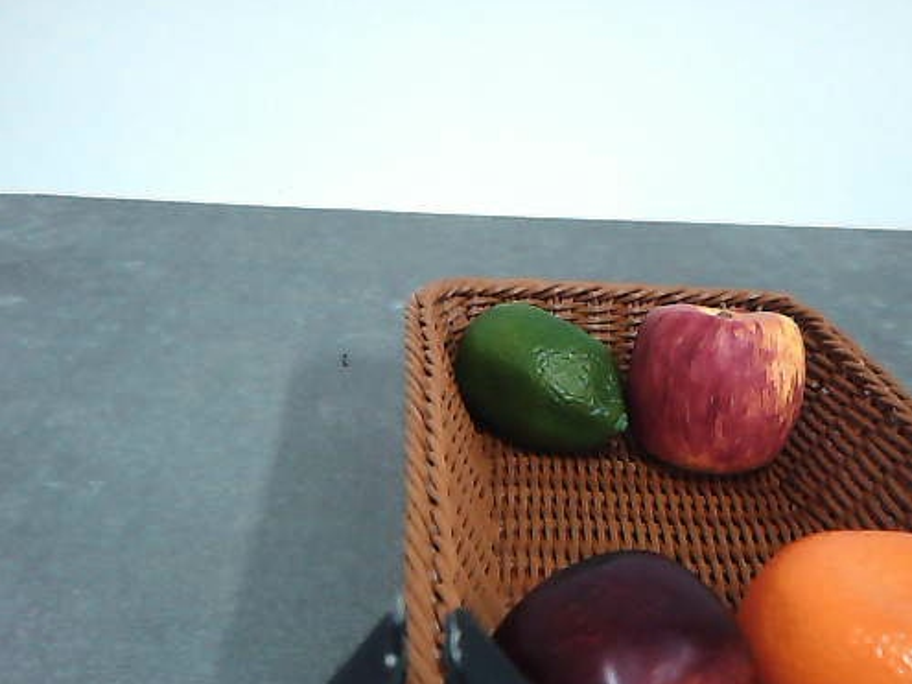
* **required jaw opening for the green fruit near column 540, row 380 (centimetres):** 5.7
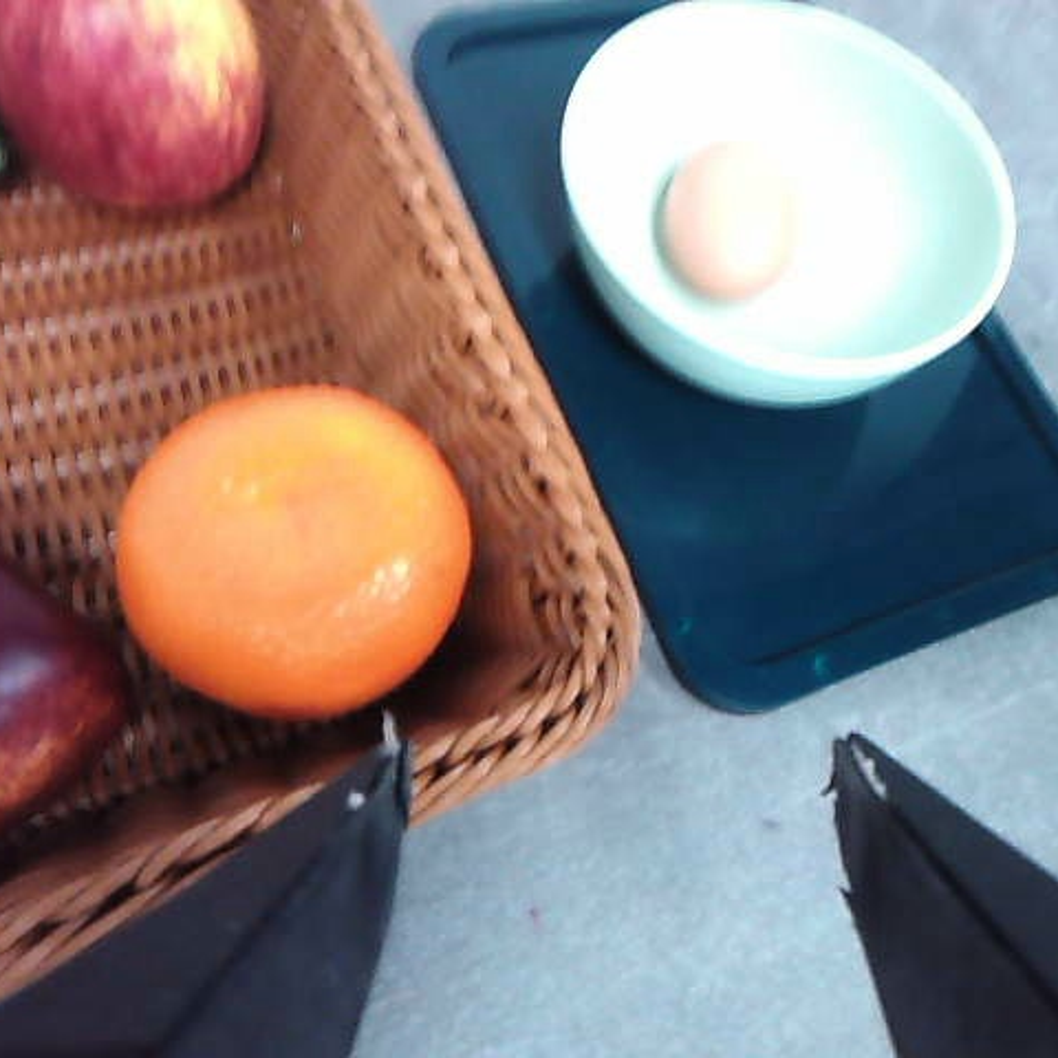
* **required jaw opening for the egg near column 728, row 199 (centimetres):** 4.5
